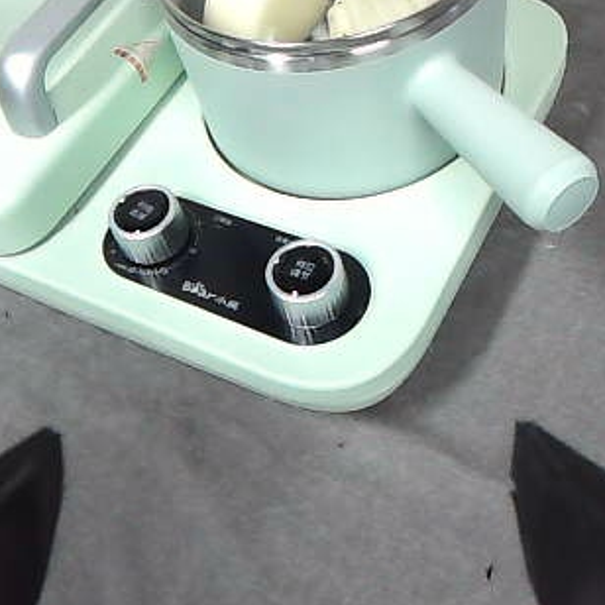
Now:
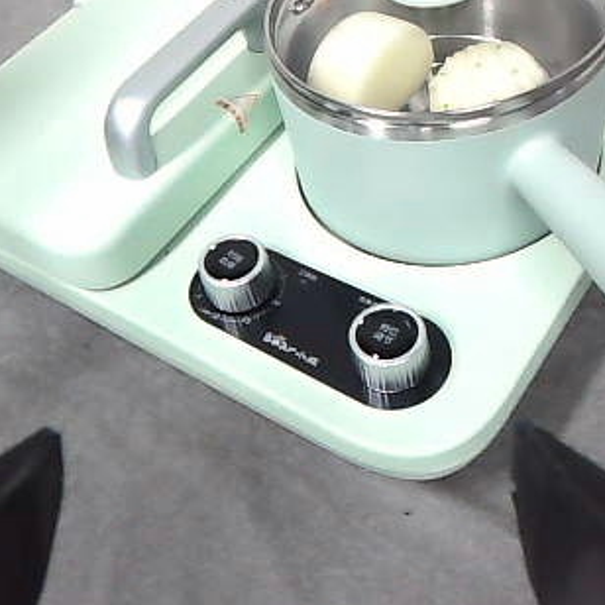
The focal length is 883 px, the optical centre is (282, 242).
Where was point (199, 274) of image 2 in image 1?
[111, 228]
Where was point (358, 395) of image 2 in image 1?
[281, 334]
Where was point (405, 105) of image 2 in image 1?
[306, 38]
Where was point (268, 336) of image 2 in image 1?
[186, 285]
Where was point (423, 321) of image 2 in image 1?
[338, 253]
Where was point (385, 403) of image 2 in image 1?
[309, 339]
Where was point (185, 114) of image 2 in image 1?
[82, 67]
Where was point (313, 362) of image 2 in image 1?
[233, 306]
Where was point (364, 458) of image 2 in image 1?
[291, 395]
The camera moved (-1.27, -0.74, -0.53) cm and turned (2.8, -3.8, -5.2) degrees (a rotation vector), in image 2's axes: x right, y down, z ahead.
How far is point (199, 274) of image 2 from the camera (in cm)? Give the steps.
In image 1: (111, 228)
Lens distortion: small
Corrected for the turn = (111, 228) rotated by (-2.8, 3.8, 5.2) degrees = (171, 258)
Disparity in x = 171 - 199 = -28 px
Pixels from centre = 171 - 282 = -111 px
Depth = (focal length · move right - pixels from centre · move ahead) / disparity = (883 · (-1.27) - (-111) · (-0.53)) / (-28) = (-1121.41 - 58.83) / (-28) = -1180.24 / (-28) = 42.2 cm
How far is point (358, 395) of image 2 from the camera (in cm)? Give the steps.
In image 1: (281, 334)
Lens distortion: small
Corrected for the turn = (281, 334) rotated by (-2.8, 3.8, 5.2) degrees = (329, 380)
Disparity in x = 329 - 358 = -29 px
Pixels from centre = 329 - 282 = 47 px
Depth = (focal length · move right - pixels from centre · move ahead) / disparity = (883 · (-1.27) - 47 · (-0.53)) / (-29) = (-1121.41 - (-24.91)) / (-29) = -1096.5 / (-29) = 37.8 cm
